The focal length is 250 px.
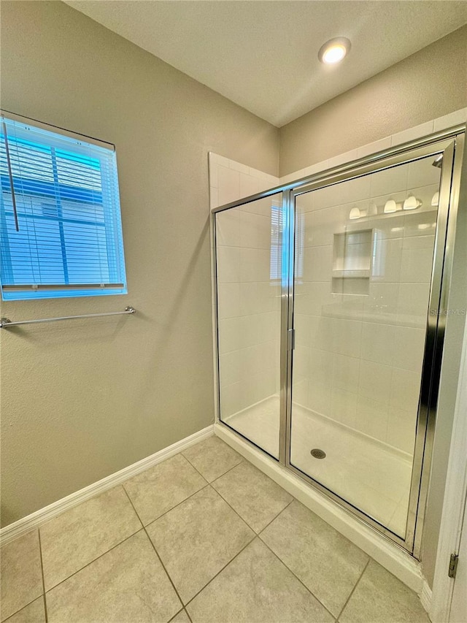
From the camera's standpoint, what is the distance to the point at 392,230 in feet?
5.49

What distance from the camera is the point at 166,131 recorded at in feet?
5.17

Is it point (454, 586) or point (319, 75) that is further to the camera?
point (319, 75)

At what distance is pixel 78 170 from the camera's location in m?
1.32

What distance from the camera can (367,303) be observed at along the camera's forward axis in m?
1.84

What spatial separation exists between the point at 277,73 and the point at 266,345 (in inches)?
78.8

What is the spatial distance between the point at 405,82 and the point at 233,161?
3.77 ft

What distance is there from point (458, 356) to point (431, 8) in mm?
1683

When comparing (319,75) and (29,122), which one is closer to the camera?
(29,122)

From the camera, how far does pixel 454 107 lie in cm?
135

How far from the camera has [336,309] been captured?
2.02 metres

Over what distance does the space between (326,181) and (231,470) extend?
1.87 metres

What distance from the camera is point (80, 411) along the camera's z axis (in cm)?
141

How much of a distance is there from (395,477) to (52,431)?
6.68 ft

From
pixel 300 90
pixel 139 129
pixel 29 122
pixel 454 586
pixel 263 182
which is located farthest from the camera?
pixel 263 182

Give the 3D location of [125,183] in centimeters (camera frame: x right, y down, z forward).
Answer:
(-64, -75, 145)

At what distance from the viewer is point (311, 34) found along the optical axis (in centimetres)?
135

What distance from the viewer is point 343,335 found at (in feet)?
6.57

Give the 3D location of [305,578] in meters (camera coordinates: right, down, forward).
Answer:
(0.31, 1.16, 1.07)

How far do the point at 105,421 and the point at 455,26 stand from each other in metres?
2.92

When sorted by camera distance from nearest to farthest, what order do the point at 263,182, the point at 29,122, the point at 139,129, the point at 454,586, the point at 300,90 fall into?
1. the point at 454,586
2. the point at 29,122
3. the point at 139,129
4. the point at 300,90
5. the point at 263,182

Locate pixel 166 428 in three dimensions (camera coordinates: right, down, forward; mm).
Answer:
(-483, 845, 1786)

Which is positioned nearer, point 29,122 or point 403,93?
point 29,122
